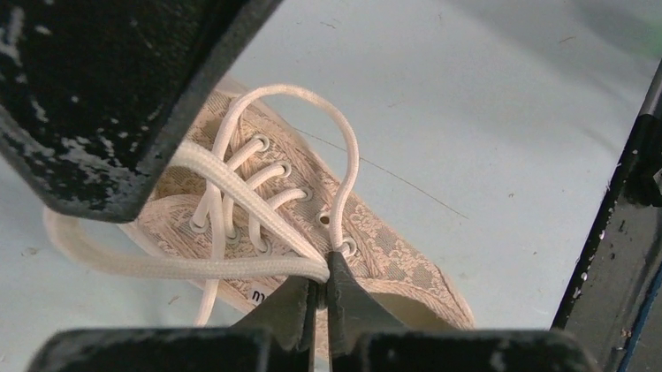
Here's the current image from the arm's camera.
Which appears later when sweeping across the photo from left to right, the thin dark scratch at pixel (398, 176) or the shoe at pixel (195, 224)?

The thin dark scratch

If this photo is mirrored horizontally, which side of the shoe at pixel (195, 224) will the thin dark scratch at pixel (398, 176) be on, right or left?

Left

